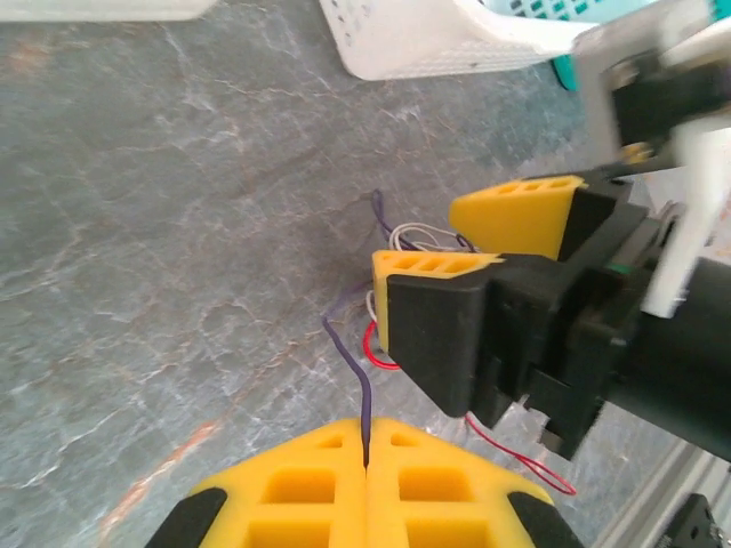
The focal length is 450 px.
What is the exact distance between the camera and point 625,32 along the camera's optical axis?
0.10 meters

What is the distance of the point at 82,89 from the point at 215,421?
151mm

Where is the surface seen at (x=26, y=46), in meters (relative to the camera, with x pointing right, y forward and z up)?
(-0.133, 0.178, 0.091)

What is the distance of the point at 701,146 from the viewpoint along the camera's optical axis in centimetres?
10.4

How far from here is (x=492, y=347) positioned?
0.455 feet

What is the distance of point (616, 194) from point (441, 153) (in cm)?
15.5

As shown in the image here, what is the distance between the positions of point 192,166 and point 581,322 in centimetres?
17.5

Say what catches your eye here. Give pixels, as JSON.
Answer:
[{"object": "red cable", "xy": [515, 457]}, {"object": "purple cable", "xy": [347, 355]}]

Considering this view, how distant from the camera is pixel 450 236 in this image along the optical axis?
0.983 ft

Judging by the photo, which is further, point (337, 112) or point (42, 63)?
point (337, 112)

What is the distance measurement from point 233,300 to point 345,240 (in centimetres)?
7.3

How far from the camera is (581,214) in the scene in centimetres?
18.3

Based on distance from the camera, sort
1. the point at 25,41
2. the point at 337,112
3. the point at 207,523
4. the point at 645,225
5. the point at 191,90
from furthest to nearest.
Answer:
1. the point at 337,112
2. the point at 191,90
3. the point at 25,41
4. the point at 645,225
5. the point at 207,523

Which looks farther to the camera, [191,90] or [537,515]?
[191,90]

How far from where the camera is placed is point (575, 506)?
1.048 feet

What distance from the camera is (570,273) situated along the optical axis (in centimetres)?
12.7

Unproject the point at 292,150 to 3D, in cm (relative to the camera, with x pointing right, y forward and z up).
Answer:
(-3.6, 24.1, 6.7)

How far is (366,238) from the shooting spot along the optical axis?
258mm
